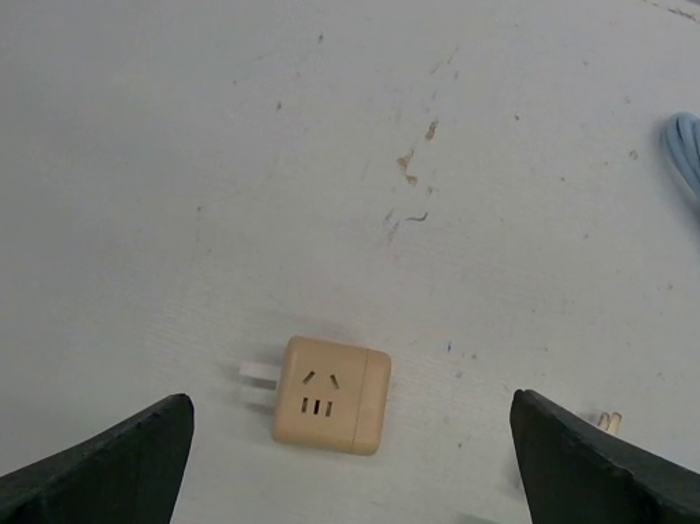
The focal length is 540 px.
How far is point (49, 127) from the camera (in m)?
0.334
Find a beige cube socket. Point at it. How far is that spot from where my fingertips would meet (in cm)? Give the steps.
Where the fingertips would meet: pixel (353, 399), depth ≈ 14.8 cm
Beige cube socket: pixel (333, 385), depth ≈ 28.3 cm
Ahead = object depth - fingertip depth = 28.3 - 14.8 = 13.5 cm
Right of the fingertips ≈ -1.8 cm
Down from the fingertips ≈ 1.5 cm
Straight-line distance = sqrt(ahead^2 + right^2 + down^2) = sqrt(13.5^2 + (-1.8)^2 + 1.5^2) = 13.7 cm
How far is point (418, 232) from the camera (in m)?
0.369
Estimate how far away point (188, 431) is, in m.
0.144
